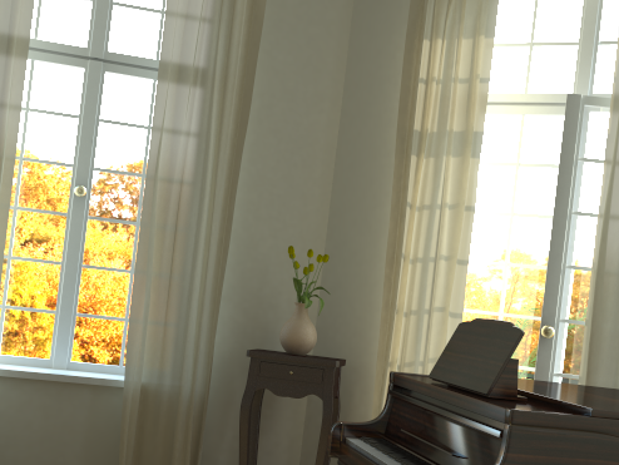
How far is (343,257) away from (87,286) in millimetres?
1535

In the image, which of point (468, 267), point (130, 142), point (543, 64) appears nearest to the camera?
point (468, 267)

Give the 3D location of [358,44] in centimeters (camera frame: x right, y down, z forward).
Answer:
(30, -112, 671)

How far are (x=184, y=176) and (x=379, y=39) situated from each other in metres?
1.41

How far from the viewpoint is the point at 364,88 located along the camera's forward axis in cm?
665

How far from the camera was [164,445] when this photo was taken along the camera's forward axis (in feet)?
20.7

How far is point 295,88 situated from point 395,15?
726 millimetres

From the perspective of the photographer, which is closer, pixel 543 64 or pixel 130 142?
pixel 543 64

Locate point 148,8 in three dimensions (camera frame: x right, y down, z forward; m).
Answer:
(-0.95, -1.33, 6.85)

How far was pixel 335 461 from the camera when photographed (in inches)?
254

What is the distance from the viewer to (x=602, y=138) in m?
5.88

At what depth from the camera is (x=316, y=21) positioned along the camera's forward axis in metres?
6.72

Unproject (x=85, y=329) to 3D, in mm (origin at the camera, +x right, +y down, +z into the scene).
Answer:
(-1323, 577, 6705)

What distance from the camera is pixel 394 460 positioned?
4.27 meters

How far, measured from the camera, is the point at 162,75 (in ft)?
20.8

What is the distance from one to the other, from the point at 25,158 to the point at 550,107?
3057 millimetres

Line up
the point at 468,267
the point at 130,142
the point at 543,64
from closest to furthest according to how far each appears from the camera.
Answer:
the point at 468,267 < the point at 543,64 < the point at 130,142

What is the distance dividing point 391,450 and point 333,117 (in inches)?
107

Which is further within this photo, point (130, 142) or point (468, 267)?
point (130, 142)

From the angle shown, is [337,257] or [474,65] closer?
[474,65]

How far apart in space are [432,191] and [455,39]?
0.84m

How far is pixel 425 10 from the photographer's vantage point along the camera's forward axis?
6298mm

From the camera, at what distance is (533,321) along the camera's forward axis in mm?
6207
